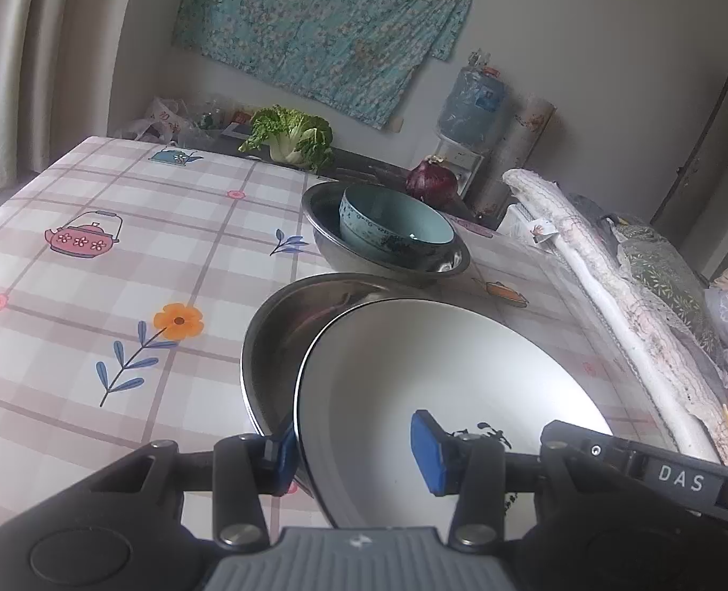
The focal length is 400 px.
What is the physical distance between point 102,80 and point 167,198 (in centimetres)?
138.8

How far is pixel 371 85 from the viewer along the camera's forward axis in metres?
1.848

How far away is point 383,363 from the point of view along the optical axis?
0.636ft

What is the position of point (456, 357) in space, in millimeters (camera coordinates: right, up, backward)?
(52, -35, -218)

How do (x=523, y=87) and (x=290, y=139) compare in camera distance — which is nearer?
(x=290, y=139)

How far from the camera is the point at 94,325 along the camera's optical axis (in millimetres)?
219

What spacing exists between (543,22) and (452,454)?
2.337 meters

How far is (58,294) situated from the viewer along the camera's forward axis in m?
0.224

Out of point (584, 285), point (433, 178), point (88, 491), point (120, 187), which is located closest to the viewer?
point (88, 491)

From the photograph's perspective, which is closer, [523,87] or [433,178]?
[433,178]

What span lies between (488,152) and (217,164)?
1832mm

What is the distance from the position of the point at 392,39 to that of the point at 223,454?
2110 millimetres

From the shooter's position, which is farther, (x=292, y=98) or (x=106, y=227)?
(x=292, y=98)

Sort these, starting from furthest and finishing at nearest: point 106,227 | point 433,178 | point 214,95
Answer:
point 214,95, point 433,178, point 106,227

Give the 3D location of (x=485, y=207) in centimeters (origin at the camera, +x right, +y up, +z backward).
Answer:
(68.5, 50.5, -214.2)

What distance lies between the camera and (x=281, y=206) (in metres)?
0.430

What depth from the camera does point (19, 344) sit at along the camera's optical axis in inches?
7.11

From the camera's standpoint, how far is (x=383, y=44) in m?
1.719

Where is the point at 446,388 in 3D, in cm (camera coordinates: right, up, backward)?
(4.4, -4.9, -20.6)

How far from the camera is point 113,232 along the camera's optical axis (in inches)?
11.74

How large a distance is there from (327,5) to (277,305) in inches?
77.11

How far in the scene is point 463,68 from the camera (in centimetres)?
174.5

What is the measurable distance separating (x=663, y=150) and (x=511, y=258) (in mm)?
2404
